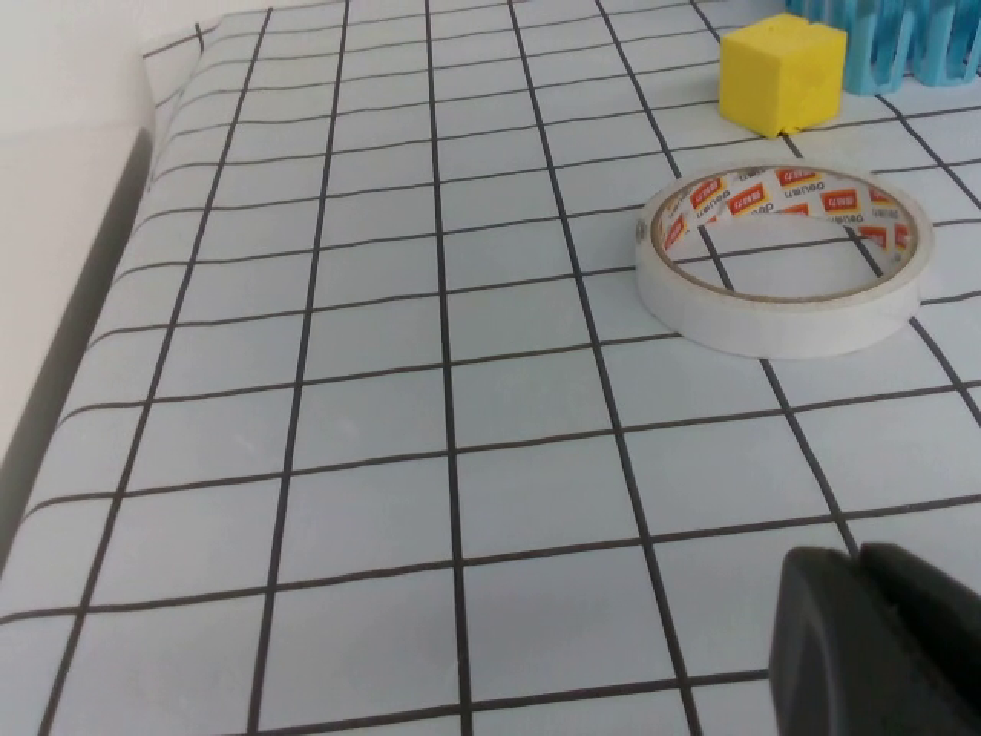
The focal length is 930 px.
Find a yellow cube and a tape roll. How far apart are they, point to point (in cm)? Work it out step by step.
Yellow cube: pixel (785, 60), depth: about 36.5 cm
Tape roll: pixel (738, 322), depth: about 28.1 cm
Gap in the image plane: about 11.4 cm
Depth gap = 36.5 - 28.1 = 8.4 cm
Distance = sqrt(gap in the image plane^2 + depth gap^2) = sqrt(11.4^2 + 8.4^2) = 14.2 cm
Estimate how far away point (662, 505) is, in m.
0.24
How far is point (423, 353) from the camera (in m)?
0.31
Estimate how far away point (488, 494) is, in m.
0.26
